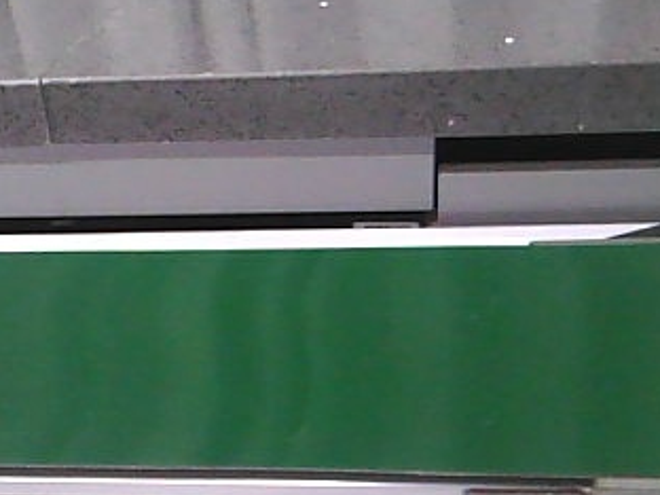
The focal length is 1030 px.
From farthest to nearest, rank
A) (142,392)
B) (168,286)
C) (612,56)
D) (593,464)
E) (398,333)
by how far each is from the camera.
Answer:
1. (612,56)
2. (168,286)
3. (398,333)
4. (142,392)
5. (593,464)

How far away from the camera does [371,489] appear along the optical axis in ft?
0.980

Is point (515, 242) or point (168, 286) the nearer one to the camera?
point (168, 286)

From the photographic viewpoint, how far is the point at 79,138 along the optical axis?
59.7 centimetres

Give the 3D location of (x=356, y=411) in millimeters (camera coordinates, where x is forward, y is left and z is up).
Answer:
(328, -8, -52)

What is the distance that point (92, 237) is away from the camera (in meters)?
0.625

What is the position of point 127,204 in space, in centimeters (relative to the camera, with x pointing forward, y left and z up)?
(62.5, 12.3, 2.6)

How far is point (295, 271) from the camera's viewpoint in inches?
16.35

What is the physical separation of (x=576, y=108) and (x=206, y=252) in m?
0.241

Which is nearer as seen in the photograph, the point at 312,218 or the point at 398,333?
the point at 398,333

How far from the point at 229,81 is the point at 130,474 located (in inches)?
12.34

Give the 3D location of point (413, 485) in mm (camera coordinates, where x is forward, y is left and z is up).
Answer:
(297, -24, -69)

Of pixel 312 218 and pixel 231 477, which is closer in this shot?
pixel 231 477

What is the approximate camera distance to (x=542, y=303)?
1.255 feet

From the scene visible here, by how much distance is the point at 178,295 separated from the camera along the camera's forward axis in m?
0.405

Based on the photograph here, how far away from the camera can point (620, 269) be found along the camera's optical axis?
40.3 centimetres

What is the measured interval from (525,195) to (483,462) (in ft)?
1.089

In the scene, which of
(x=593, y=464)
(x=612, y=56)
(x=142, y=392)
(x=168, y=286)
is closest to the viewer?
(x=593, y=464)

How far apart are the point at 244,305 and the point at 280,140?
0.704ft

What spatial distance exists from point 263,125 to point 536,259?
222 millimetres

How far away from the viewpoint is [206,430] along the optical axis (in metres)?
0.323

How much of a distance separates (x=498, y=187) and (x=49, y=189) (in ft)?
0.875

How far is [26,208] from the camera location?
0.627 metres
